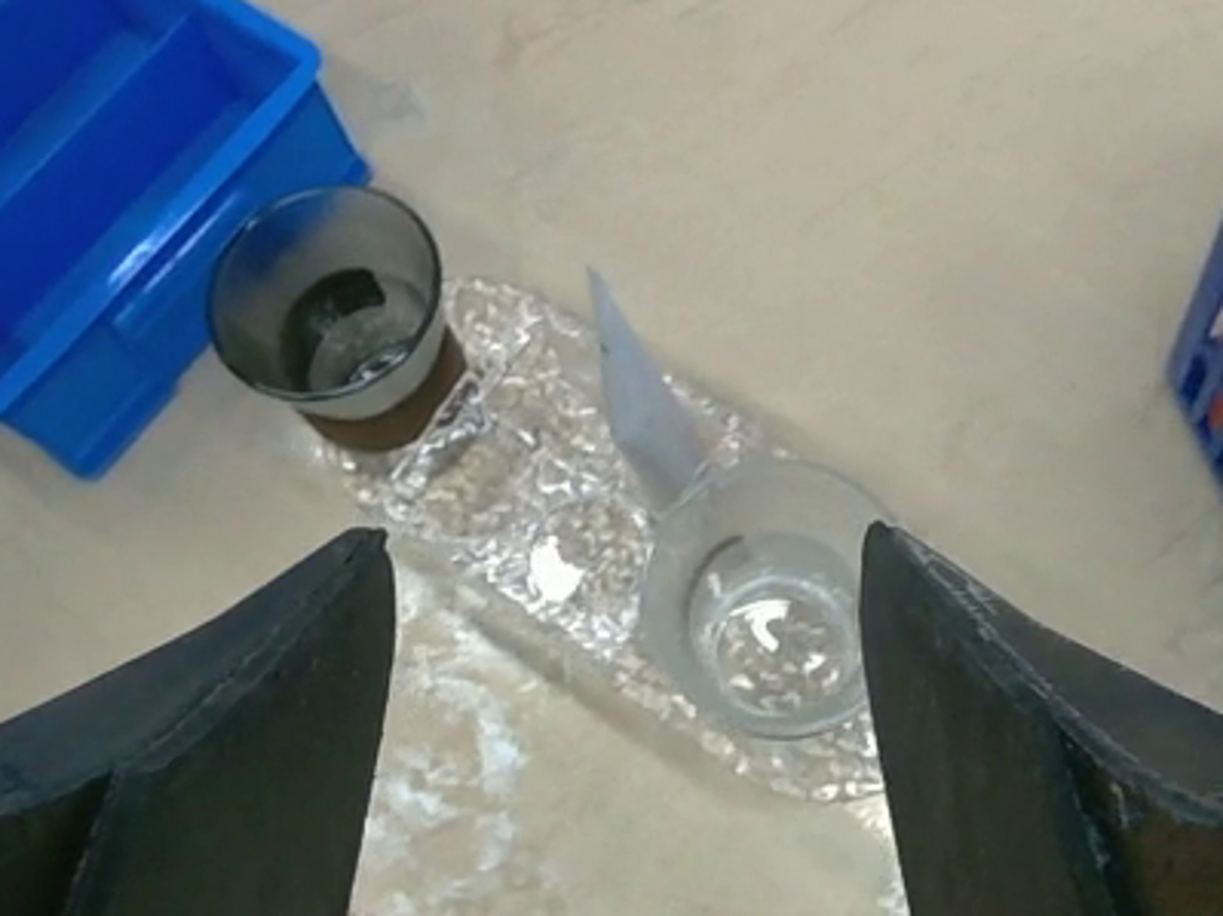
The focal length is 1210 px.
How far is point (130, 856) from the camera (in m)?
0.071
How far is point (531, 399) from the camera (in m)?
0.503
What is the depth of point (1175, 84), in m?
0.535
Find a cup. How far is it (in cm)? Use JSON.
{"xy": [326, 310], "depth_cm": 46.9}
